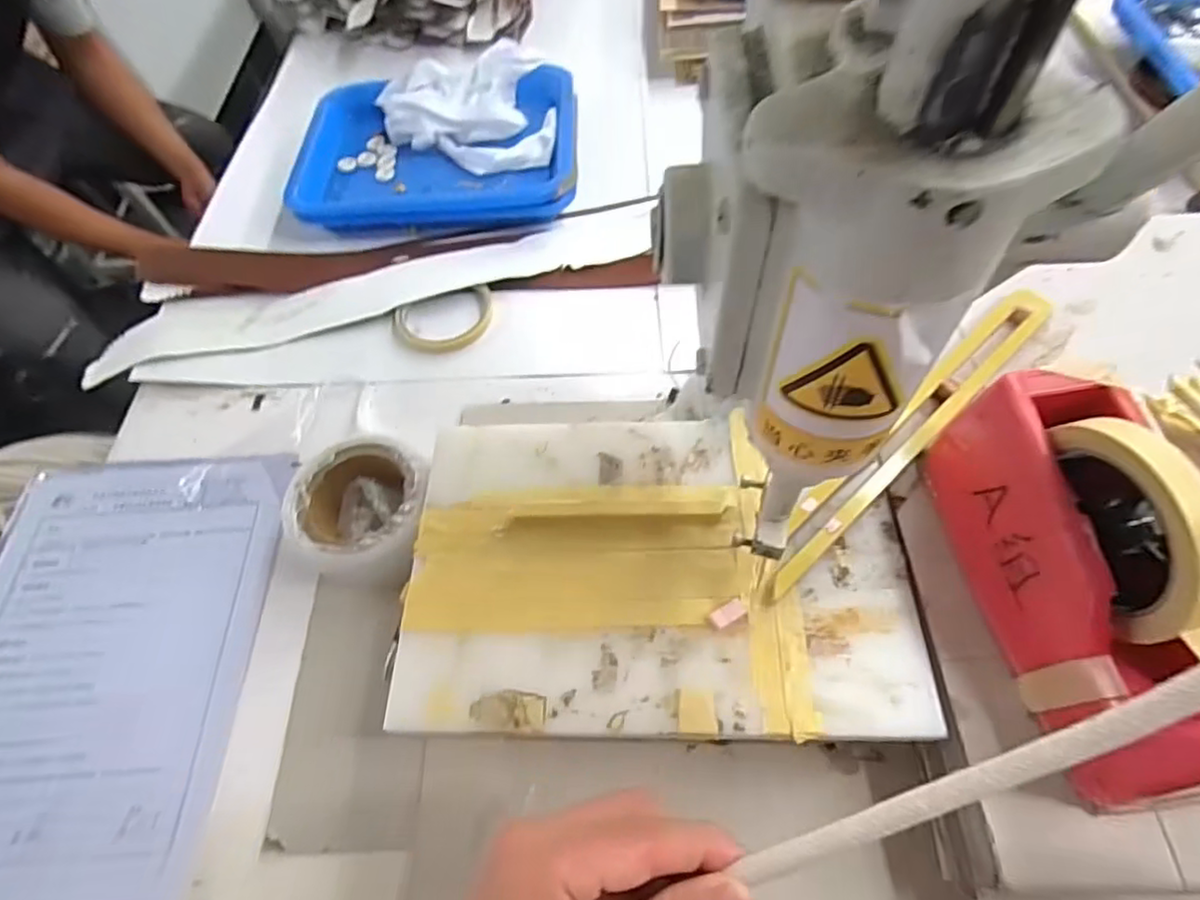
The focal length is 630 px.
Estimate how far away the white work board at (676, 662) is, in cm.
38.2
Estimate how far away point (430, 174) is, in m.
0.646
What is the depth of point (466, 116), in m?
0.651
